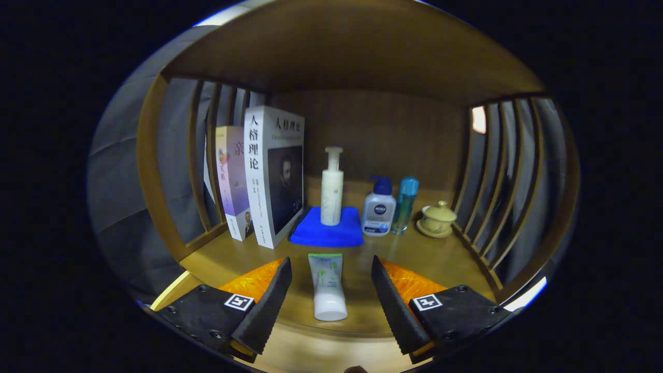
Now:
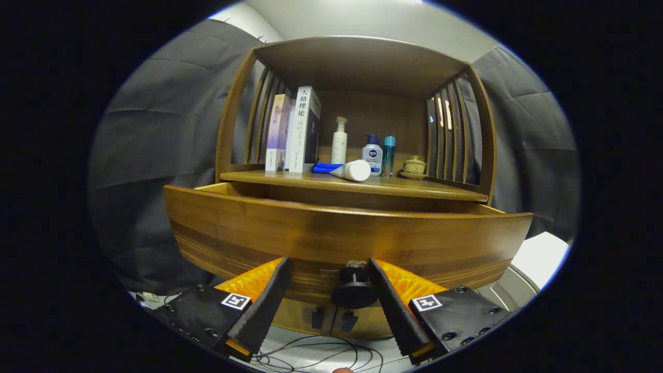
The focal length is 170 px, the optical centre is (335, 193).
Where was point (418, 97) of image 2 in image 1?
[455, 102]
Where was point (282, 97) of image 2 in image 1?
[224, 133]
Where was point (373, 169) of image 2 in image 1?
[378, 231]
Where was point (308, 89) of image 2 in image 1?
[260, 113]
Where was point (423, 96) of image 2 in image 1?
[463, 102]
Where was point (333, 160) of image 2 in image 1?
[323, 216]
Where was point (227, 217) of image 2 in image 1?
out of view
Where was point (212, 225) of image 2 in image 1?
out of view
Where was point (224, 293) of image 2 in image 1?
on the gripper
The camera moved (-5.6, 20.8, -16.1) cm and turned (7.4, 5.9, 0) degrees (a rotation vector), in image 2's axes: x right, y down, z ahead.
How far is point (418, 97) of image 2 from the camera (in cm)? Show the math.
In image 1: (455, 102)
Lens distortion: too large to triangulate
Estimated depth ≈ 49.8 cm
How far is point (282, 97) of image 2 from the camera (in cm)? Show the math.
In image 1: (224, 133)
Lens distortion: too large to triangulate
Estimated depth ≈ 36.6 cm
